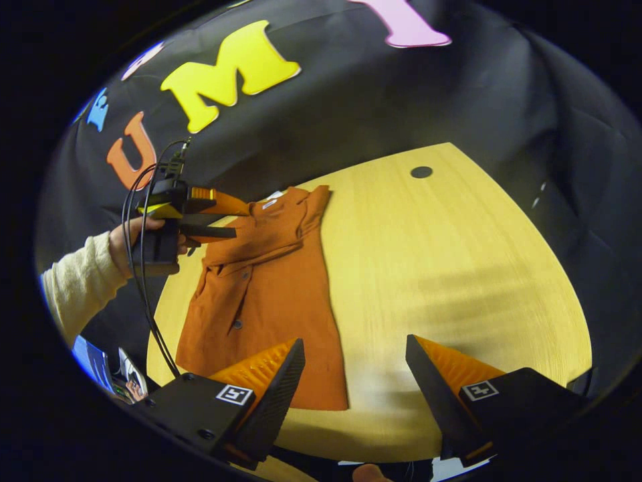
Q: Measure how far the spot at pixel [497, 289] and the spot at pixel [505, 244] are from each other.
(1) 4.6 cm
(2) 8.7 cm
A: 2
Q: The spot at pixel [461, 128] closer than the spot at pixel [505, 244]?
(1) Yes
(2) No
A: 2
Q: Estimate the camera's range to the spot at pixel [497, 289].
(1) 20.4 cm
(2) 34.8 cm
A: 1
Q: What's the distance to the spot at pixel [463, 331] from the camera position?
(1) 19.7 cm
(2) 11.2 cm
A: 1
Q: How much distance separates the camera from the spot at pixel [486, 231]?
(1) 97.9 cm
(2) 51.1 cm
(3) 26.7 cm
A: 3
